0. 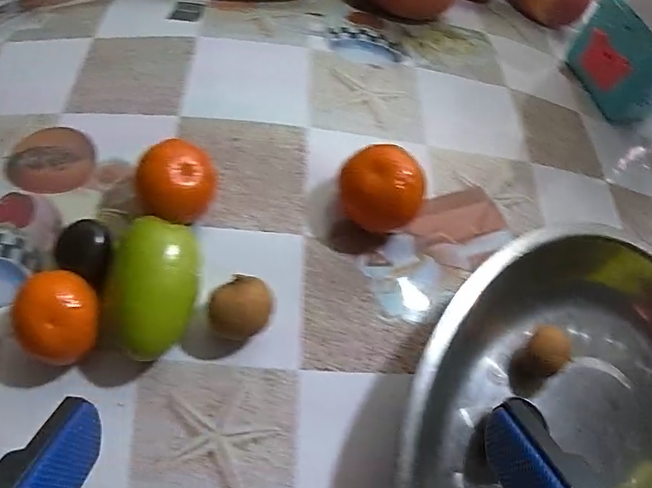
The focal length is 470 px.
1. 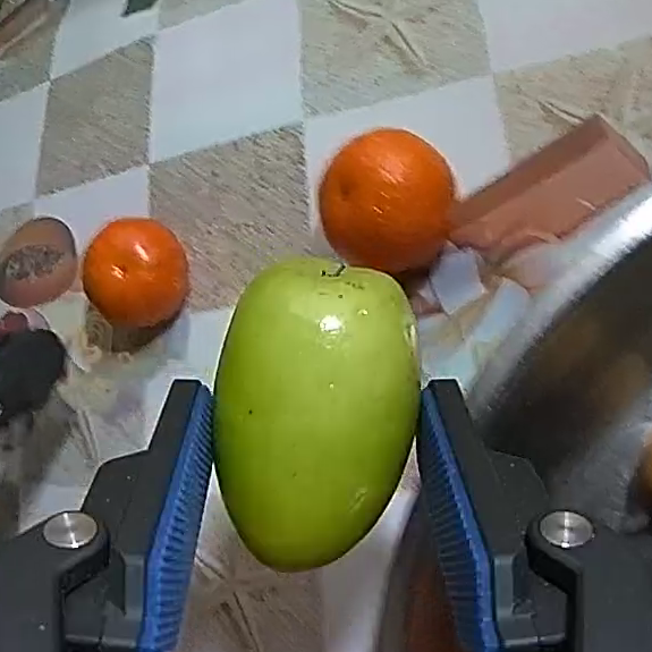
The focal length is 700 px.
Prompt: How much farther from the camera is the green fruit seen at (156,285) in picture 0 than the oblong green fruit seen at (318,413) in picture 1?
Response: 58 mm

